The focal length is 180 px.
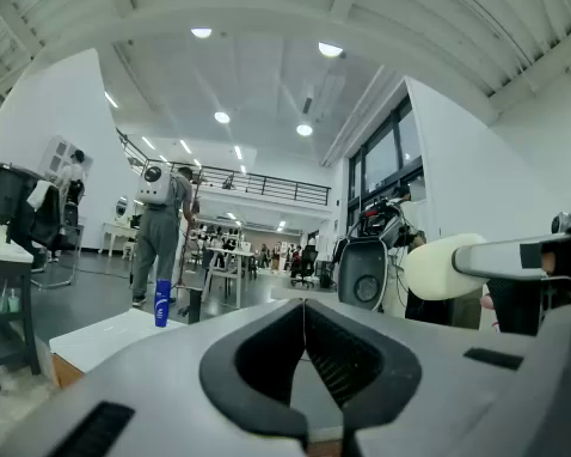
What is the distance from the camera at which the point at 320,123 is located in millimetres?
5401

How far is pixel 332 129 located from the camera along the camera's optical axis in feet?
18.22

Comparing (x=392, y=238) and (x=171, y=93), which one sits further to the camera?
(x=171, y=93)

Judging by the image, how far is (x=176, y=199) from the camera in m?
1.77

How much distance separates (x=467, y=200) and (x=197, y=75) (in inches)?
280.08

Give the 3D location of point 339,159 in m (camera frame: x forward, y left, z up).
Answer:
(6.347, -2.054, 2.621)

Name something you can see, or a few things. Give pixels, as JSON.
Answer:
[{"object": "soap", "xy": [443, 269]}]

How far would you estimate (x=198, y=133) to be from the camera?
657.7cm

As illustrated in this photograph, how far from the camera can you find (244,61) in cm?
369.3

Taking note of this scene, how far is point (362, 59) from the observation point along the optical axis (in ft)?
9.58

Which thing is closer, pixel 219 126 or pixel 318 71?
pixel 318 71

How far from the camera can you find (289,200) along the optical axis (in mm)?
6628

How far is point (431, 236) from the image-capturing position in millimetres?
2149

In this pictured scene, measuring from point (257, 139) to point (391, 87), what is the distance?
5.08 m

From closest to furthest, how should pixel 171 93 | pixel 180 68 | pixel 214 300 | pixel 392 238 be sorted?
pixel 392 238, pixel 214 300, pixel 180 68, pixel 171 93

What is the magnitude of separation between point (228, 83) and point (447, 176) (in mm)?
6030

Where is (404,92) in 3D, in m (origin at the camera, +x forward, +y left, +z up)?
(2.933, -2.686, 3.098)

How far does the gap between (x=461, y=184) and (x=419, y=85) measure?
221.7 cm
